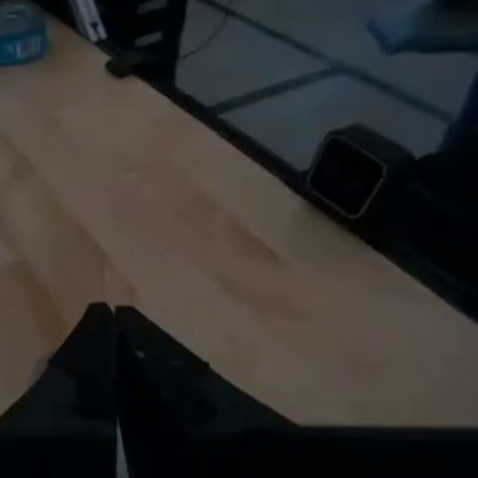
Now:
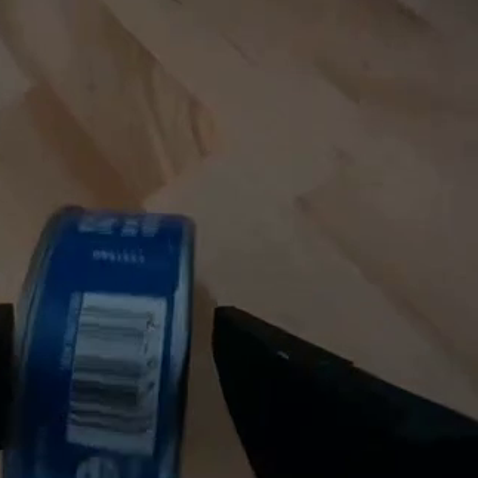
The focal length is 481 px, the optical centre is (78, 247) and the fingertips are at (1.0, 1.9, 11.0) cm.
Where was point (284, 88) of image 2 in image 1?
[191, 285]
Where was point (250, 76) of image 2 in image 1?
[169, 274]
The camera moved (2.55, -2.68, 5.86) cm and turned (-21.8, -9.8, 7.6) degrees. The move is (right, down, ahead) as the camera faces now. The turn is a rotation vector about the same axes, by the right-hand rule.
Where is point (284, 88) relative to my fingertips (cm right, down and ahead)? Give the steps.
Match in image 1: (191, 285)
Lens distortion: small, but there's too little parallax to triangulate reliably
Depth by eye ~ 19.5 cm
Right of the camera = (x - centre x) * depth / focal length = (284 - 78) * 19.5 / 481 = 8.4 cm
Down from the camera = (y - centre y) * depth / focal length = (88 - 247) * 19.5 / 481 = -6.4 cm
Offset = (right, down, depth) - fingertips = (8.4, -6.4, 19.5) - (1.0, 1.9, 11.0) = (7.4, -8.3, 8.5) cm
Would closing now pinch that exact spot? no
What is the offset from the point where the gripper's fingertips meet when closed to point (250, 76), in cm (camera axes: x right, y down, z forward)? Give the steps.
Match in image 1: (169, 274)
Lens distortion: small, but there's too little parallax to triangulate reliably
Depth by eye ~ 20.0 cm
Right of the camera = (x - centre x) * depth / focal length = (250 - 78) * 20.0 / 481 = 7.2 cm
Down from the camera = (y - centre y) * depth / focal length = (76 - 247) * 20.0 / 481 = -7.1 cm
Offset = (right, down, depth) - fingertips = (7.2, -7.1, 20.0) - (1.0, 1.9, 11.0) = (6.2, -9.0, 9.0) cm
Would closing now pinch that exact spot? no
